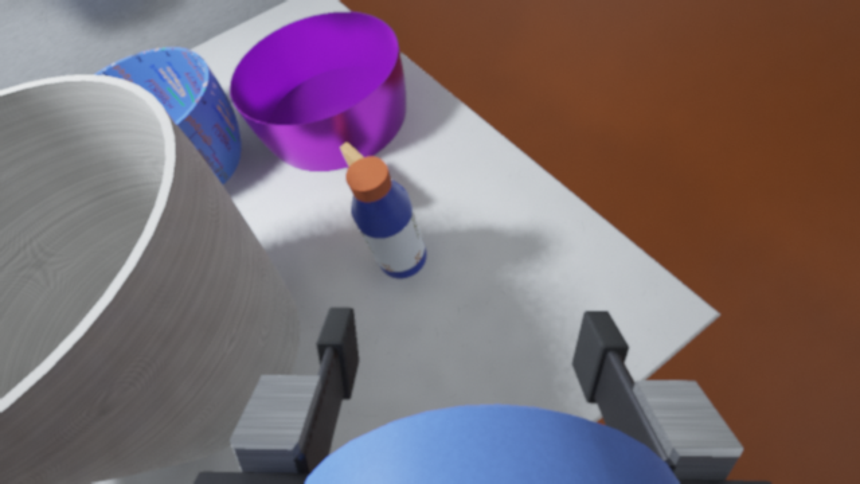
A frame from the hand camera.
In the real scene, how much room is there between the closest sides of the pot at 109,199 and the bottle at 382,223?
Approx. 6.9 cm
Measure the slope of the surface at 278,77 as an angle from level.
Approx. 84 degrees
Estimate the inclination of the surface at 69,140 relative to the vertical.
Approx. 6 degrees
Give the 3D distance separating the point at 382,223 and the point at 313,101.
Approx. 28.9 cm
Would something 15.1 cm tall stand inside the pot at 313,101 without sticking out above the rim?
No
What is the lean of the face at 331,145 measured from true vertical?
Approx. 3 degrees
